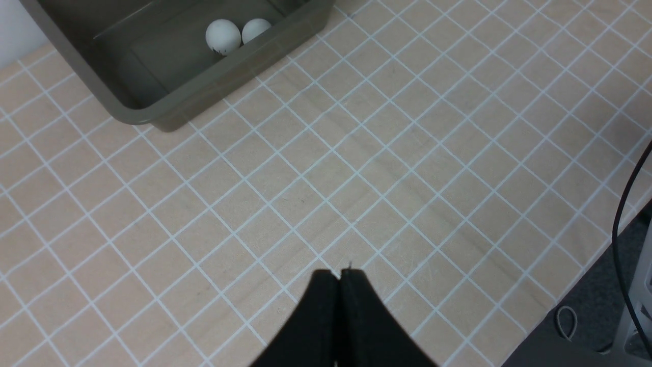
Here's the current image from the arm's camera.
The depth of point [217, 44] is 52.5 centimetres.
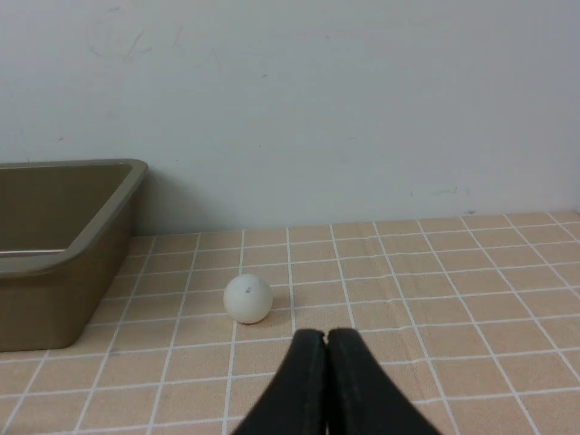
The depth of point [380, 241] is 56.1 centimetres.
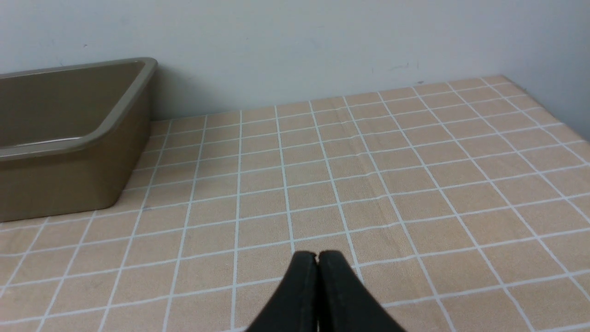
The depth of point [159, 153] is 50.4 centimetres.
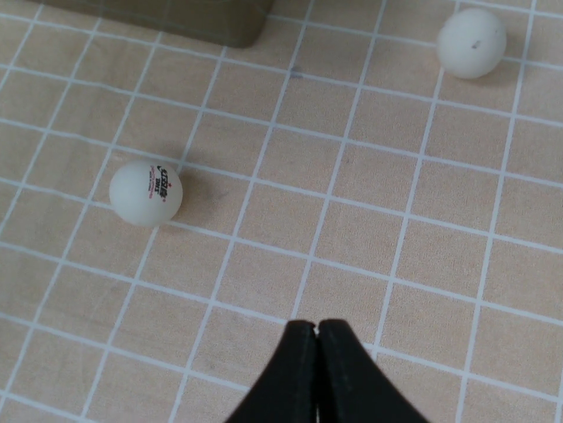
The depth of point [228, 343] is 29.5 centimetres.
